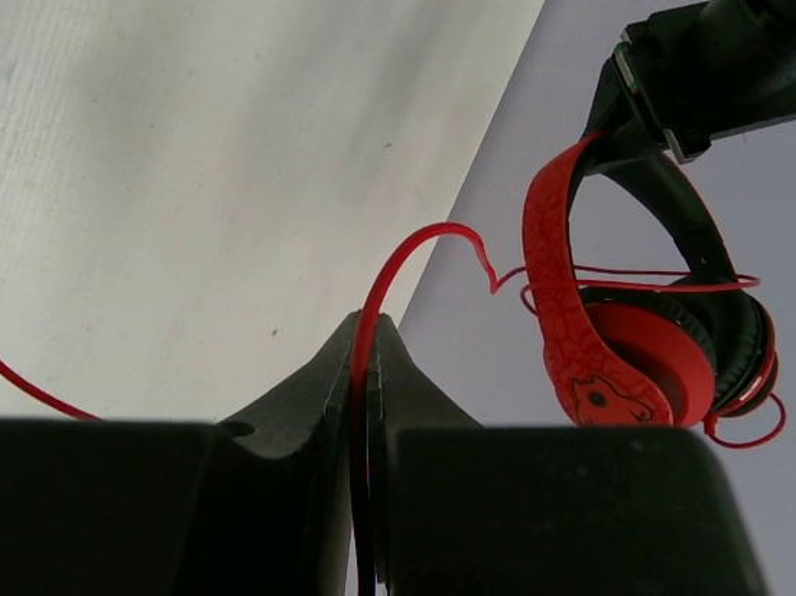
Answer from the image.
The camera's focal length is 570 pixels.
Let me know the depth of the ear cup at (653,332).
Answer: It's 0.28 meters away.
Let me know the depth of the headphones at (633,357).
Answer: It's 0.28 meters away.
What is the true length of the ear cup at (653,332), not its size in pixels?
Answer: Around 0.07 meters long.
